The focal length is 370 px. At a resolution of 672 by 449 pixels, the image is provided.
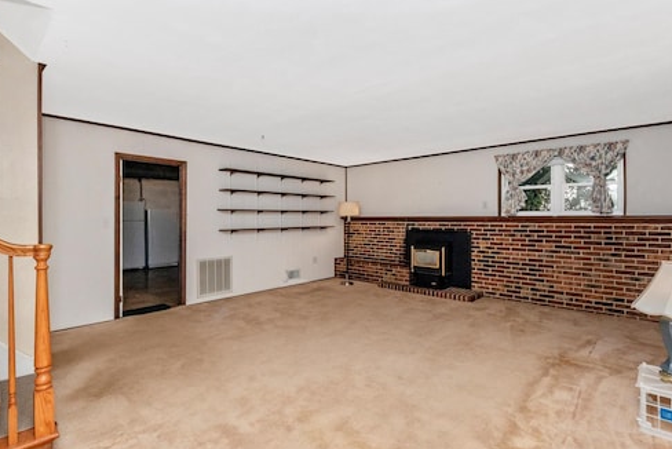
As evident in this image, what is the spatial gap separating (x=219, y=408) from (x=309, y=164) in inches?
206

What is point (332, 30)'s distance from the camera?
2.18 meters

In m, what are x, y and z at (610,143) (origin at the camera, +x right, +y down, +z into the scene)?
(3.49, -1.03, 4.84)

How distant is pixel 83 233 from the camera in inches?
161

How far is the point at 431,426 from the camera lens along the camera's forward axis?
2.17m

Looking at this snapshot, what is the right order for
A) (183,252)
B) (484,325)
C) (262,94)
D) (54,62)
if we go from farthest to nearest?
(183,252) > (484,325) > (262,94) > (54,62)

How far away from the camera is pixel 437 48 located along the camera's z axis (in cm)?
246

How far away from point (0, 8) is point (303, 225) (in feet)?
16.8

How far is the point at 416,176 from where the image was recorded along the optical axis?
677 cm

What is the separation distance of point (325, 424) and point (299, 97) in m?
2.66

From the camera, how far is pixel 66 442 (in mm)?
1938

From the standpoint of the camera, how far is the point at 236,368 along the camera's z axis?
292cm

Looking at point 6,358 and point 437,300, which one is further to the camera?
point 437,300

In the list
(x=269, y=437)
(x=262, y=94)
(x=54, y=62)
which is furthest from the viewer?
(x=262, y=94)

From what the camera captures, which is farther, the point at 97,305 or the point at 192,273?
the point at 192,273

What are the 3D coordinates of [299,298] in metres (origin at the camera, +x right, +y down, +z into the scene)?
(-0.56, 1.09, 5.49)

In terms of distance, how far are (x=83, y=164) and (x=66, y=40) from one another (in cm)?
224

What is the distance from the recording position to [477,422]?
2.23 m

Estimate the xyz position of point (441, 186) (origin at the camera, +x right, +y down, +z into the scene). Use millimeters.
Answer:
(1803, -662, 6433)

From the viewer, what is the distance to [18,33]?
2240mm

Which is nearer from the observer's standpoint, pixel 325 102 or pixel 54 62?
pixel 54 62

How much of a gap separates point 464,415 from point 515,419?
0.29m

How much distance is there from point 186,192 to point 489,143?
14.7ft
